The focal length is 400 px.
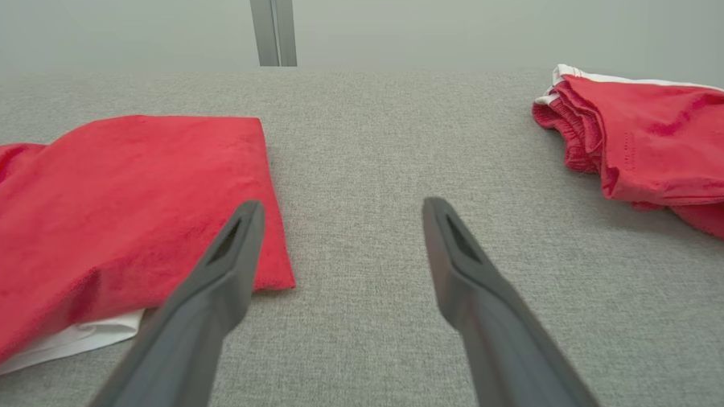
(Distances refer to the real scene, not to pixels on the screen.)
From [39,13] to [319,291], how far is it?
0.899 m

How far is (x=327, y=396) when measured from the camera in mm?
180

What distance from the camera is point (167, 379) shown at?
6.3 cm

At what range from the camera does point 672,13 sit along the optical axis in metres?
0.692

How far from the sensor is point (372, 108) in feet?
1.179

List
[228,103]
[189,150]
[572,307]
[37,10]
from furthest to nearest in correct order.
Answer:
[37,10] → [228,103] → [189,150] → [572,307]

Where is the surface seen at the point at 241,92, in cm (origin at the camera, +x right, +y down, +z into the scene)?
(-12.2, -11.3, 38.8)

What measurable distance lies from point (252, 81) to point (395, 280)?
0.956 ft

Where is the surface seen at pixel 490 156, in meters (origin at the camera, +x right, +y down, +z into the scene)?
(0.095, -0.036, 0.305)

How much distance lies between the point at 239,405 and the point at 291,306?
2.00 inches

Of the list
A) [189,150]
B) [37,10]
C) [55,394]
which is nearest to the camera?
[55,394]

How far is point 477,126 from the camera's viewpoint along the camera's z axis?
13.29 inches

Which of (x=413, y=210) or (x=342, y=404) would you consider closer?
(x=342, y=404)

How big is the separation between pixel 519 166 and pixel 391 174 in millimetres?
94

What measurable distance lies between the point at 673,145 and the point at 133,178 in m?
0.325

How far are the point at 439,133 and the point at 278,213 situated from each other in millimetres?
162

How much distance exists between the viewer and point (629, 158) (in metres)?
0.242

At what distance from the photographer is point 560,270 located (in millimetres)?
229

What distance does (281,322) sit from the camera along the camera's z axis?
20.1 cm

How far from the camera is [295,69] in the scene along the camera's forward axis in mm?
437

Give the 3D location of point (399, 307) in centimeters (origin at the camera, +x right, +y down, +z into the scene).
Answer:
(1.8, 5.3, 20.9)

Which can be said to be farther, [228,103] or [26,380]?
[228,103]

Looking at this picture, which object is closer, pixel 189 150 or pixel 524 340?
pixel 524 340
